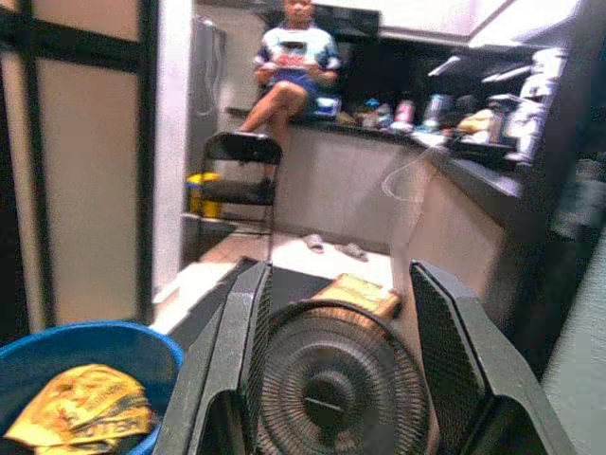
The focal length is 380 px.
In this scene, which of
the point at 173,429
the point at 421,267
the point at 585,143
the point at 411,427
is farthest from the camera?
the point at 411,427

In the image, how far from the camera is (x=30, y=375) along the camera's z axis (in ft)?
2.084

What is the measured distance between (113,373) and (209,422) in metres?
0.755

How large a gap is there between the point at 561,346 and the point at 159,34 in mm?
1335

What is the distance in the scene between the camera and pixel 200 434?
6.3 centimetres

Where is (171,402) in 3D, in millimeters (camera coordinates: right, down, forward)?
(-23, 31, 67)

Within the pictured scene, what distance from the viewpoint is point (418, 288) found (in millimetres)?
105

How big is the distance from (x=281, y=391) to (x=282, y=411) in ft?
0.113

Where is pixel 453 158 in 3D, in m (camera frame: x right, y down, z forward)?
(0.456, -0.198, 1.157)

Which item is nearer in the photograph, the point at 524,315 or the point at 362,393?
the point at 524,315

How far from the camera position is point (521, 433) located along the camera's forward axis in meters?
0.064

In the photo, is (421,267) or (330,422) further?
(330,422)

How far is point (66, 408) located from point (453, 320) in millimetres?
764

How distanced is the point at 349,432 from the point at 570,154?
1.653ft

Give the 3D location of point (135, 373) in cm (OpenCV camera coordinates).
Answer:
(-30.7, 27.4, 70.2)

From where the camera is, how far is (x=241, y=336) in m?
0.076

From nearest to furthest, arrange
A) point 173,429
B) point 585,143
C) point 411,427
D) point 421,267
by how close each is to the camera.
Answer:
point 173,429 → point 421,267 → point 585,143 → point 411,427

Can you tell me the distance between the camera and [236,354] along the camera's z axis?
0.073 m

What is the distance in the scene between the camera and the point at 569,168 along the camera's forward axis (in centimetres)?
36.1

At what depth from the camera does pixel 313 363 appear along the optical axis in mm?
642

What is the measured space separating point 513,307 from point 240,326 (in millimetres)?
423

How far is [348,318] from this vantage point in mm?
625
